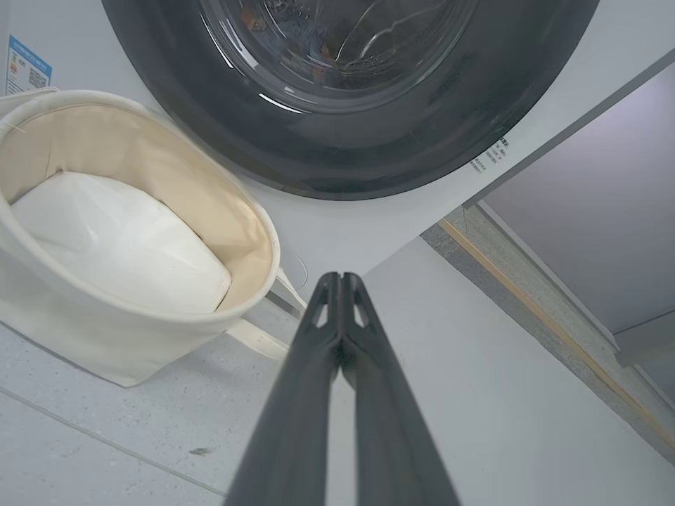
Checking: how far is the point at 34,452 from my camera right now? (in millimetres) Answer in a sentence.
From the lens, the point at 34,452 is about 360 mm away.
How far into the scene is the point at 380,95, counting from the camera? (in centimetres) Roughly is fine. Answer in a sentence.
The camera sees the point at 380,95 at a depth of 40 cm.
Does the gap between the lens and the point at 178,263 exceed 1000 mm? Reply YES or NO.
NO.
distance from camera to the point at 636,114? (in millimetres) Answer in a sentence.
The point at 636,114 is at a depth of 1139 mm.
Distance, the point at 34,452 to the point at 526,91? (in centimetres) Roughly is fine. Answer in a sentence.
Going straight from the point at 34,452 to the point at 526,91 covers 62 cm.
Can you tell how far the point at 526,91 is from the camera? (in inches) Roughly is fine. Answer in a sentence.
In camera coordinates, the point at 526,91 has a depth of 13 in.
